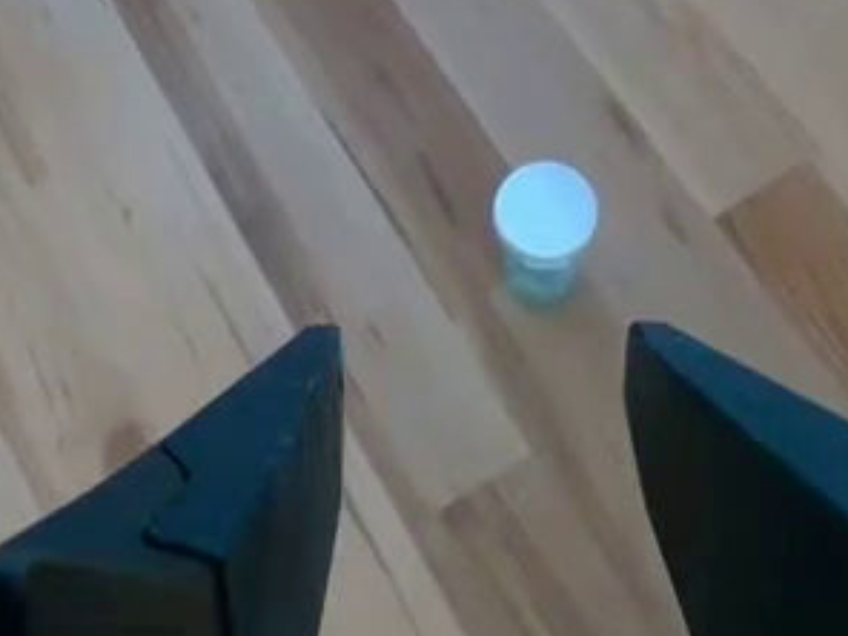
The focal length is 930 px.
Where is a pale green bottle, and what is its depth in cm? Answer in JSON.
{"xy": [542, 224], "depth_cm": 24.0}
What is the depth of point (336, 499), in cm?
9.9
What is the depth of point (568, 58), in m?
0.323
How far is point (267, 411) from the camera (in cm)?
8.0
